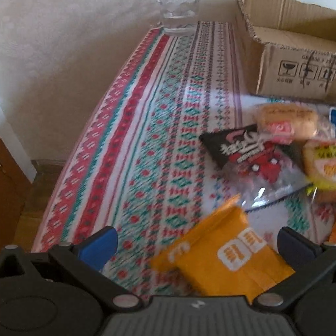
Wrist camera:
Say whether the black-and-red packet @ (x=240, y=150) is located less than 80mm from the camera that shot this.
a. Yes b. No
b
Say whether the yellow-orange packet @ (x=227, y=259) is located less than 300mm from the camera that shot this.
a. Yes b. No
a
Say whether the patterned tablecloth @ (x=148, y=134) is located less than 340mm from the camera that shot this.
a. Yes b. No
a
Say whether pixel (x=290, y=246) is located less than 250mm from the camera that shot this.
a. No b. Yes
b
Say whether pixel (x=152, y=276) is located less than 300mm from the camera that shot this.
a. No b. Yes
b
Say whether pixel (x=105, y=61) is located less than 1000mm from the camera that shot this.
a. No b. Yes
b
